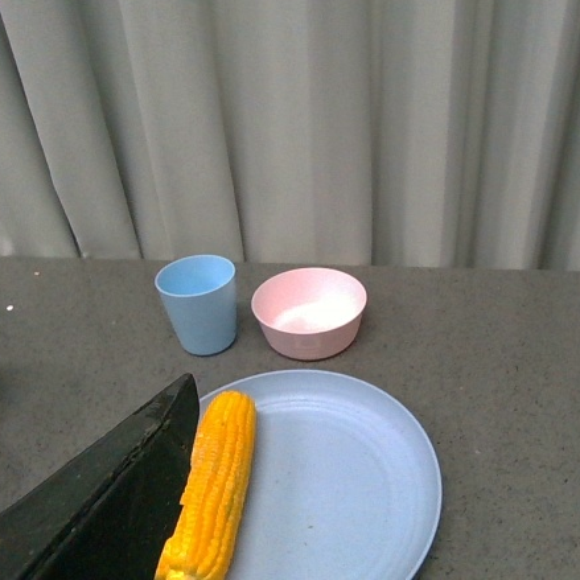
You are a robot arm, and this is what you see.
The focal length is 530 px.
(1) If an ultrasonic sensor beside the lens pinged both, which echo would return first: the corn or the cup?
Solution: the corn
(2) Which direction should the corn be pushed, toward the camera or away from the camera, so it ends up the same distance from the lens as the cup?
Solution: away from the camera
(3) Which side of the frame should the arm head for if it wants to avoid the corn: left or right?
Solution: right
